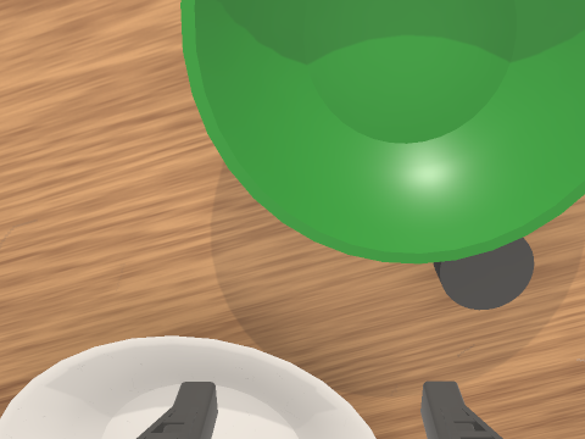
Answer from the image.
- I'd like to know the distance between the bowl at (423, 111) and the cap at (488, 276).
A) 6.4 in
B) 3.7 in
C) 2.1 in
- C)
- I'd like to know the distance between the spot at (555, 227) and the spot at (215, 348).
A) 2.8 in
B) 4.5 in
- B)
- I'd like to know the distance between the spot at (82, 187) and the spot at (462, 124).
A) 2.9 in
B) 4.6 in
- B)
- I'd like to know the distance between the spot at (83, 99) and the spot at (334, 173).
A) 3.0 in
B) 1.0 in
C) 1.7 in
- A)
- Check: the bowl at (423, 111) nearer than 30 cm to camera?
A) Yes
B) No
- A)
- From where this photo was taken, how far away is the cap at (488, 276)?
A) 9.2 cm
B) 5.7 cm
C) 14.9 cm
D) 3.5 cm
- C)
